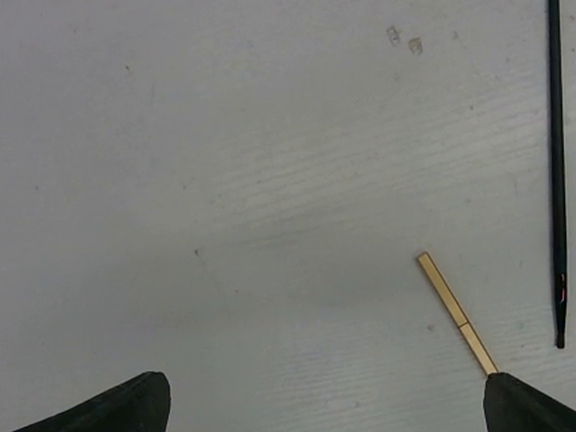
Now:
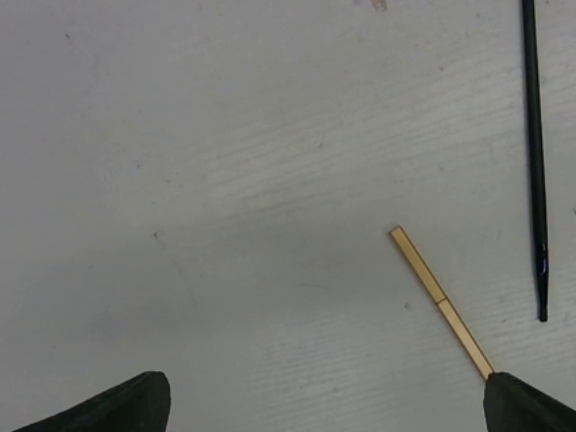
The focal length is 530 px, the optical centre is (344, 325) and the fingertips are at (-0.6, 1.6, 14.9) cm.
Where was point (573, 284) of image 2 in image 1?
out of view
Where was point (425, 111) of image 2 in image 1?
[455, 146]
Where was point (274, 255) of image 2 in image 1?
[306, 275]
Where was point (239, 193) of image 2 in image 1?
[276, 216]
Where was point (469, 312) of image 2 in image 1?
[489, 336]
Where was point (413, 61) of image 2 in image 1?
[445, 100]
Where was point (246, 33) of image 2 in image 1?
[290, 69]
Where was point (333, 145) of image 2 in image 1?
[367, 175]
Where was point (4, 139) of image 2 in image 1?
[60, 158]
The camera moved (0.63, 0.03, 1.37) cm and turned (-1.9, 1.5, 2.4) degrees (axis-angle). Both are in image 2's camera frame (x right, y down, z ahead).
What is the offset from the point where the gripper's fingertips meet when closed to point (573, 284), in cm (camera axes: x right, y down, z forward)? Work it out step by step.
In image 1: out of view, so can't triangulate
Depth by eye ≈ 24.5 cm
Right of the camera = (x − centre x) × depth / focal length = (573 − 344) × 24.5 / 530 = 10.6 cm
Down from the camera = (y − centre y) × depth / focal length = (284 − 325) × 24.5 / 530 = -1.9 cm
Offset = (right, down, depth) − fingertips = (10.6, -1.9, 24.5) − (-0.6, 1.6, 14.9) = (11.2, -3.5, 9.6) cm
Between the fingers? no
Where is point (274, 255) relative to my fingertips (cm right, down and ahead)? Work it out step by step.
In image 1: (306, 275)
Lens distortion: small, but the parallax is too slight for a reliable depth
Depth by eye ≈ 25.0 cm
Right of the camera = (x − centre x) × depth / focal length = (274 − 344) × 25.0 / 530 = -3.3 cm
Down from the camera = (y − centre y) × depth / focal length = (255 − 325) × 25.0 / 530 = -3.3 cm
Offset = (right, down, depth) − fingertips = (-3.3, -3.3, 25.0) − (-0.6, 1.6, 14.9) = (-2.7, -4.9, 10.1) cm
Between the fingers? no
